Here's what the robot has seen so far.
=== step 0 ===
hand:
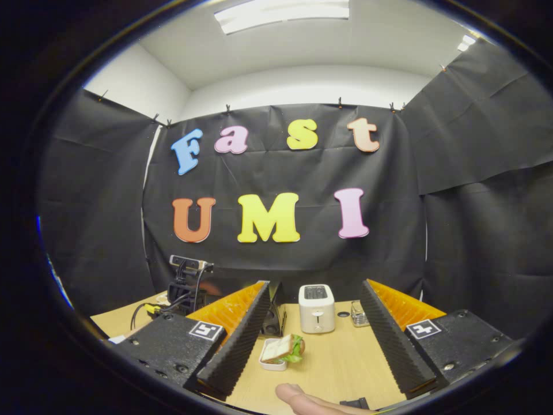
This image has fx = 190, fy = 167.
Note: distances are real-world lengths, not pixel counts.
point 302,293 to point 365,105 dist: 134.0 cm
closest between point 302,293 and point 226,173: point 302,293
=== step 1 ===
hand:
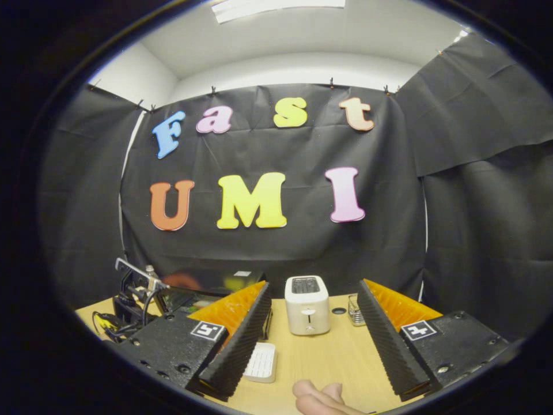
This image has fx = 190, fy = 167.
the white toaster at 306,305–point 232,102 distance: 123.6 cm
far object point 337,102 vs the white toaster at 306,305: point 337,102
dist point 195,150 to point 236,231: 58.4 cm
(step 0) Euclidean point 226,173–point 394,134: 108.0 cm
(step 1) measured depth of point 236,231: 89.8 cm
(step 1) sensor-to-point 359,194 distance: 81.6 cm
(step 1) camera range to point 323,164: 88.0 cm
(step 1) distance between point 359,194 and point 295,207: 31.3 cm
